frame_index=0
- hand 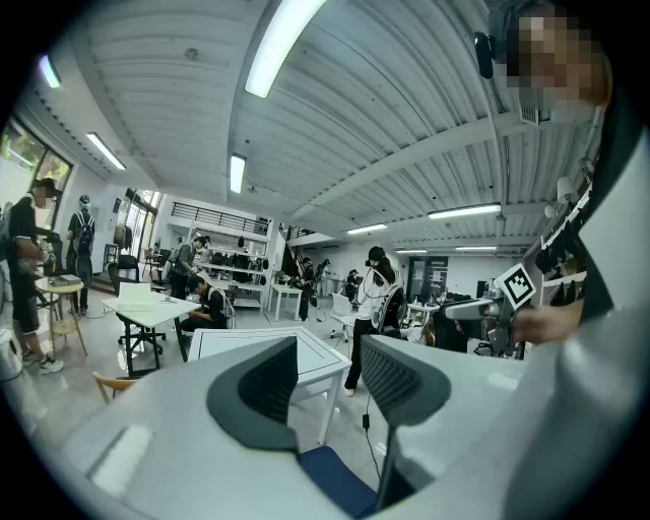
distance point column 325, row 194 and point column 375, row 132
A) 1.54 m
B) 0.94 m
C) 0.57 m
A)
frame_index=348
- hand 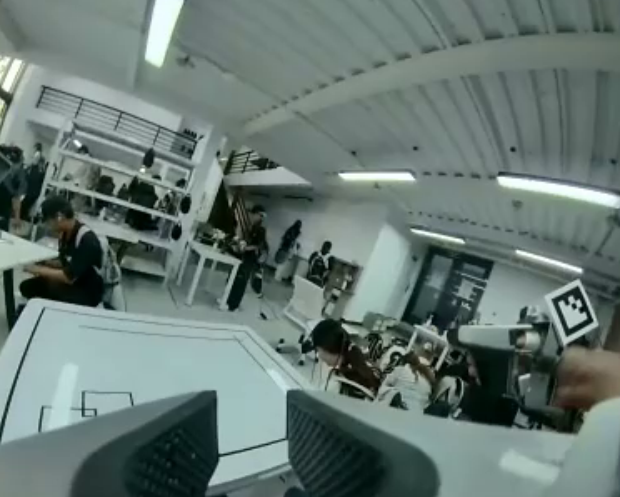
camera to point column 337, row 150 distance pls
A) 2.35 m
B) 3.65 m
B)
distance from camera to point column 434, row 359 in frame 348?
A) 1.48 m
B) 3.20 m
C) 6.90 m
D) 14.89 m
B)
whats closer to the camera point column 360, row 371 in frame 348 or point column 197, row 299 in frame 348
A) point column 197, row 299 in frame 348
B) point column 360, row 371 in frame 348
B)
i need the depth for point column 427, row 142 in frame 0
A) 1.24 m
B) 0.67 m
A)
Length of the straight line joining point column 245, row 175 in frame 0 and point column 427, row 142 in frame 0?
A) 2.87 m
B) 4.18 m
A)
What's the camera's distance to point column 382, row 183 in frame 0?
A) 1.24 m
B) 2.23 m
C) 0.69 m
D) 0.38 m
B)
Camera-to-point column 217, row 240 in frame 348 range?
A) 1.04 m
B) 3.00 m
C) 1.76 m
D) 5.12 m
B)
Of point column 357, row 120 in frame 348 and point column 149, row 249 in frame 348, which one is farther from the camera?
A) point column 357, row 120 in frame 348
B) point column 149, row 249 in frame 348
B)
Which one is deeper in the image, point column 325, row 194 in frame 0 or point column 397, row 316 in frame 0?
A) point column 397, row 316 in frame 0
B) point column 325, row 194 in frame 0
B)
